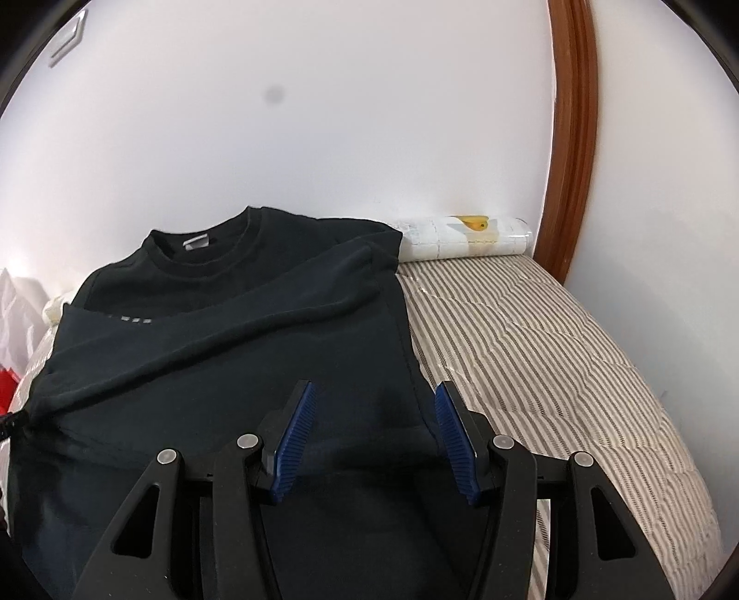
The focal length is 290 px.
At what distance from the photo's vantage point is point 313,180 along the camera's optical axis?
322 millimetres

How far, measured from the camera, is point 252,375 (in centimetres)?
20.9

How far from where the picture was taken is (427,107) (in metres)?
0.29

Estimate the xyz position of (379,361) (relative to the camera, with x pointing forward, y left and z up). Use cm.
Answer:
(21.5, -0.6, -3.7)

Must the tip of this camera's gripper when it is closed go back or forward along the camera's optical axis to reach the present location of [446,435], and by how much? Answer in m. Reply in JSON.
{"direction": "back", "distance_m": 0.035}

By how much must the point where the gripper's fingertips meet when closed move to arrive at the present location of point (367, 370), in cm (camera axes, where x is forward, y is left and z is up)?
(8.1, 0.4, -0.6)

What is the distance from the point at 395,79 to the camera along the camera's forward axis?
259 mm

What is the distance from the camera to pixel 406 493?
0.458ft

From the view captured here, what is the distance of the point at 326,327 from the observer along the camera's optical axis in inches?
9.75

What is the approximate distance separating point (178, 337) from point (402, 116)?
36.3 cm

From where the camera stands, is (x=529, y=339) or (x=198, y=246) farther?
(x=198, y=246)

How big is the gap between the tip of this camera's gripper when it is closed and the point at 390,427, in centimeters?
5.8

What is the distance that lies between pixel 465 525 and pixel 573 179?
0.47 m

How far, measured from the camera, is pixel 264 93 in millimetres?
242

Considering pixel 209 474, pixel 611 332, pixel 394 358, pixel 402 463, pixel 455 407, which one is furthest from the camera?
pixel 611 332

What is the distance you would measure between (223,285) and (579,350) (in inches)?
15.57

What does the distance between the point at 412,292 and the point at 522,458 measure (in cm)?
25.1

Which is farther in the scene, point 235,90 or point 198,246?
point 198,246

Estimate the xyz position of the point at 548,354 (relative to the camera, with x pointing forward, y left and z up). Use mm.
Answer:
(231, -169, -39)

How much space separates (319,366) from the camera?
0.21m

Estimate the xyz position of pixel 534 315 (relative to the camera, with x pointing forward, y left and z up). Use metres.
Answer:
(0.276, -0.181, -0.002)

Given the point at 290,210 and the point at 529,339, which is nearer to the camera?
the point at 529,339

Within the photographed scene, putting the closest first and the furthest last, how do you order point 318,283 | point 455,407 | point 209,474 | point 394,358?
point 209,474 < point 455,407 < point 394,358 < point 318,283

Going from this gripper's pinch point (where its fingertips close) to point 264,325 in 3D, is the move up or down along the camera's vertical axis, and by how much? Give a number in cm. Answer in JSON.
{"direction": "up", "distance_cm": 2.6}

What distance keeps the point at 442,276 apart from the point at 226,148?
31.6cm

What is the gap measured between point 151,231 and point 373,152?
32.4 centimetres

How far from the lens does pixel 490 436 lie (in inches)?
3.07
